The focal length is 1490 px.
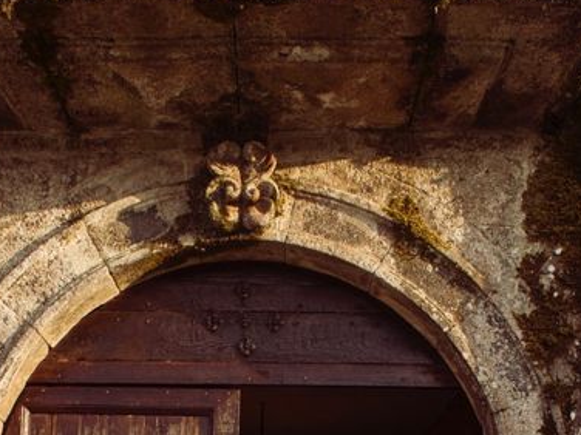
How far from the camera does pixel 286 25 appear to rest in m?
5.04

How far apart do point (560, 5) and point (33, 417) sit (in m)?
2.60

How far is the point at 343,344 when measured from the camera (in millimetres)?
5905

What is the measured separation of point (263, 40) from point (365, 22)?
1.21 feet

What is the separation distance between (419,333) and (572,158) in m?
0.90

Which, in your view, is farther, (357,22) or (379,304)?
(379,304)

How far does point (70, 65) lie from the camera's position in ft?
17.3

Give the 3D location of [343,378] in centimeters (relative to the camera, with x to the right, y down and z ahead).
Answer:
(21, 64, 589)

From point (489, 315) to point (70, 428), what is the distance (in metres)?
1.70

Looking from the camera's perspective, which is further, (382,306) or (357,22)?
(382,306)

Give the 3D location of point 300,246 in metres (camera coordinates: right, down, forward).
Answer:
(0.04, 0.11, 5.70)

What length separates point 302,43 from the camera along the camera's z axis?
16.9 ft

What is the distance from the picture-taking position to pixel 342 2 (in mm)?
4878

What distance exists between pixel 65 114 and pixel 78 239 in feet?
1.59

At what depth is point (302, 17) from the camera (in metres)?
4.99

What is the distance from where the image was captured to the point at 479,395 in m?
5.62

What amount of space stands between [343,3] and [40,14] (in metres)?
1.01

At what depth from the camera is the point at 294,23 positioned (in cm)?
503

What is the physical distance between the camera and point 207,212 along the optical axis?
5.71 m

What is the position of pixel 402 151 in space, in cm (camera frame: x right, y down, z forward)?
(44, -26, 582)
